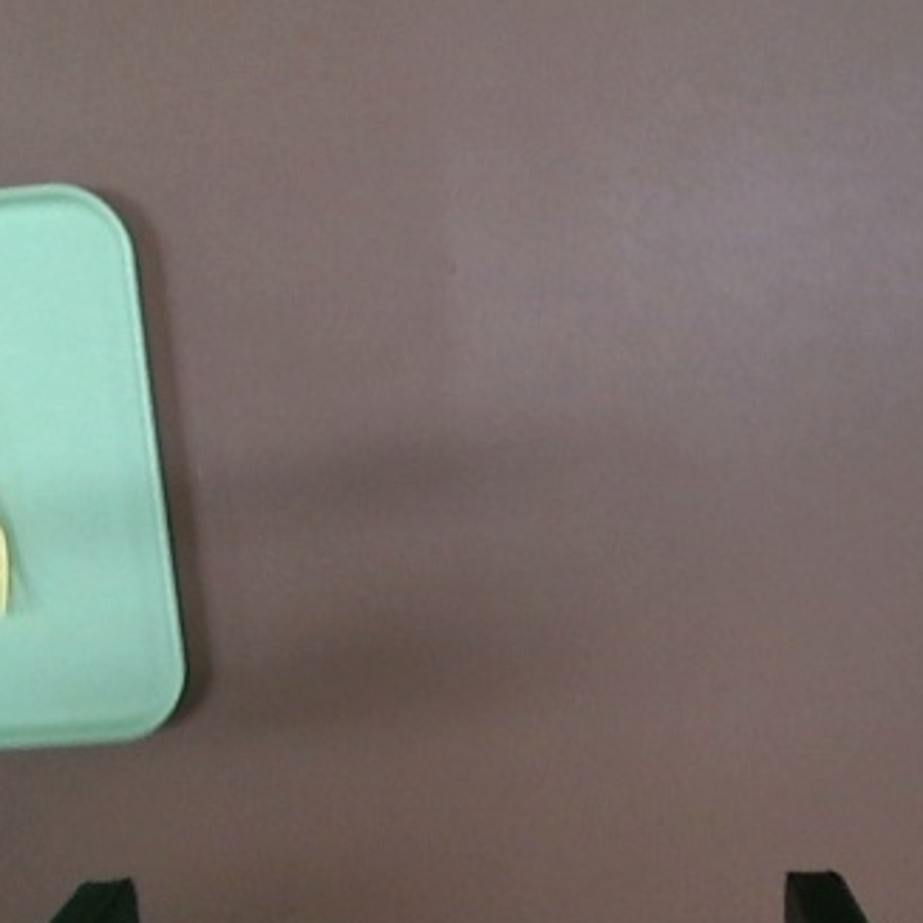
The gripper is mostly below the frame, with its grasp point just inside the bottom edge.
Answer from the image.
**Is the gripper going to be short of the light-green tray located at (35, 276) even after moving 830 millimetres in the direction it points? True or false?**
False

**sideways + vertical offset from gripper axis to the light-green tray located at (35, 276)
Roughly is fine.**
9 inches left; 5 inches up

